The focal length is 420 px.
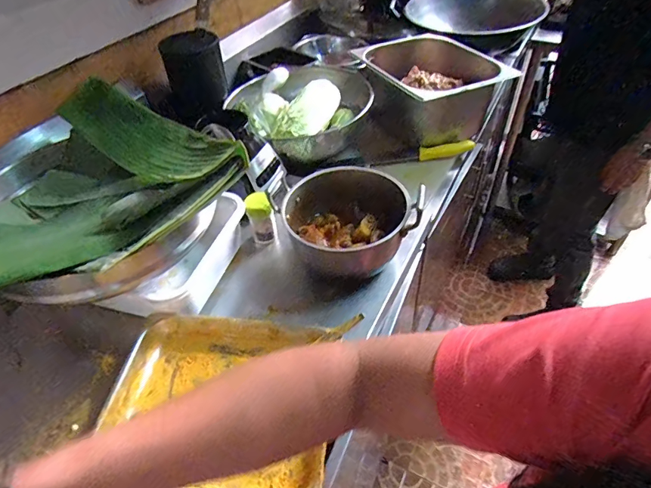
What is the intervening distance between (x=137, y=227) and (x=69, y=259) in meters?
0.089

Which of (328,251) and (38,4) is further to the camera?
(38,4)

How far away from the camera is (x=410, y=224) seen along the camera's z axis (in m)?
0.619

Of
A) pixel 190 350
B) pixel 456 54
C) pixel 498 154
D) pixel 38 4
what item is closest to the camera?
pixel 190 350

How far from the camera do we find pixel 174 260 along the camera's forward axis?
0.642 m

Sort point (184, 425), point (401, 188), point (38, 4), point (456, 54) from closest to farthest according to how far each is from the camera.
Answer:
1. point (184, 425)
2. point (401, 188)
3. point (38, 4)
4. point (456, 54)

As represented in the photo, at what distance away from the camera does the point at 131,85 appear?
0.922m

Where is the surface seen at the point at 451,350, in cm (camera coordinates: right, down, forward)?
(7.6, 6.4, 25.2)

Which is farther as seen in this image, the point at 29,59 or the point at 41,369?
the point at 29,59

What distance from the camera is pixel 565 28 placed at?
4.307 ft

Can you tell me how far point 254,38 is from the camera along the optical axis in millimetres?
1595

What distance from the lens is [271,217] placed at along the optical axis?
2.463 ft

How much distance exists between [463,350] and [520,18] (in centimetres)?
125.3

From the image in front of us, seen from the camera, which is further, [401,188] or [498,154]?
[498,154]

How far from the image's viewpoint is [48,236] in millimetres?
584

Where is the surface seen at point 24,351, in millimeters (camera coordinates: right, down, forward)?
(-487, 175, 679)

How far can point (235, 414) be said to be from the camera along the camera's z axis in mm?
253

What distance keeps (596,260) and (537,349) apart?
1942mm

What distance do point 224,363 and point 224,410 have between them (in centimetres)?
34.4

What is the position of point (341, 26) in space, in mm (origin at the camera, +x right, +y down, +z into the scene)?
(50, -687, 1343)

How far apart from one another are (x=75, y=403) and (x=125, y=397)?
69 mm

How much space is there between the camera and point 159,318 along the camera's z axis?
59.6 cm
